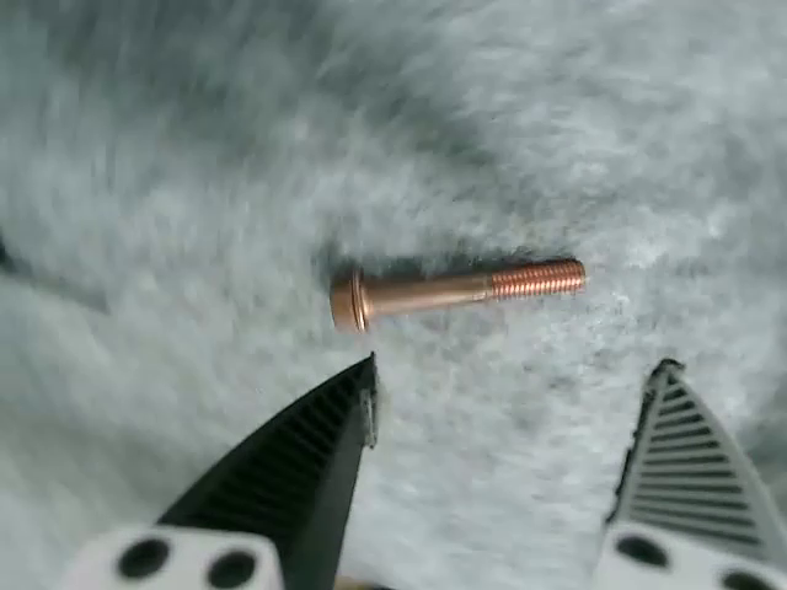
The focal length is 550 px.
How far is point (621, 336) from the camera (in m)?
0.173
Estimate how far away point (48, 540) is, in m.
0.229
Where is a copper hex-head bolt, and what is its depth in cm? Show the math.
Location: (359, 300)
Opposite edges: (331, 302), (576, 289)
Size in pixels = √((576 - 331)² + (302 - 289)²) = 245 px
True size ≈ 7.3 cm
Distance = focal length × true size / size in pixels = 550 × 7.3 / 245 = 16.4 cm
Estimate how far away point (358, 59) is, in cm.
14.4
